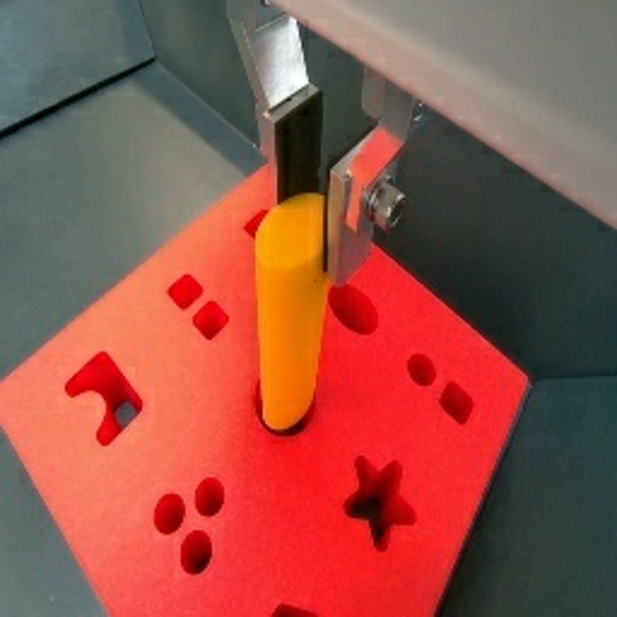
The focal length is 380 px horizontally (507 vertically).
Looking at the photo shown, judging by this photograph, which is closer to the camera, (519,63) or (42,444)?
(519,63)

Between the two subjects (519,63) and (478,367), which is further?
(478,367)

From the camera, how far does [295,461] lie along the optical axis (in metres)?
0.203

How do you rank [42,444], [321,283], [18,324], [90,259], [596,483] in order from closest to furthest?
1. [321,283]
2. [42,444]
3. [596,483]
4. [18,324]
5. [90,259]

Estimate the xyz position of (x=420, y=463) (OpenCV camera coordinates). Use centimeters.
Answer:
(6.6, 6.5, 20.9)

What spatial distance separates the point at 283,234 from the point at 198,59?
0.346m

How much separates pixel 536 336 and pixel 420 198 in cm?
11.9

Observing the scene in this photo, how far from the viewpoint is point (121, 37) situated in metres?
0.437

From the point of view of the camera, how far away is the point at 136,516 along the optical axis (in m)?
0.184

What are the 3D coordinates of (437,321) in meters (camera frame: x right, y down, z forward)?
(0.092, 0.007, 0.255)

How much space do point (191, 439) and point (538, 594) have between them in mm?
192

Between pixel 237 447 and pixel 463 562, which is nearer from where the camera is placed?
pixel 237 447

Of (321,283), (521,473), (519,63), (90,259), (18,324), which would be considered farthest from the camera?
(90,259)

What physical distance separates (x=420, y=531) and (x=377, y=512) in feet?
0.123

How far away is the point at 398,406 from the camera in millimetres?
224

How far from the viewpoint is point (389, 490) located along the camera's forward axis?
21.5 cm

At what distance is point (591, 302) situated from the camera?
0.832 ft

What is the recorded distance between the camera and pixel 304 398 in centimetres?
19.4

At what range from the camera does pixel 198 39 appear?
0.404 metres

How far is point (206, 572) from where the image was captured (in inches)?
6.92

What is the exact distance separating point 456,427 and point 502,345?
11.4 centimetres

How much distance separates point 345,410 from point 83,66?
41.5 cm

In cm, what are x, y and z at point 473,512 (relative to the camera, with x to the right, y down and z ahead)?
(9.2, 8.2, 20.0)
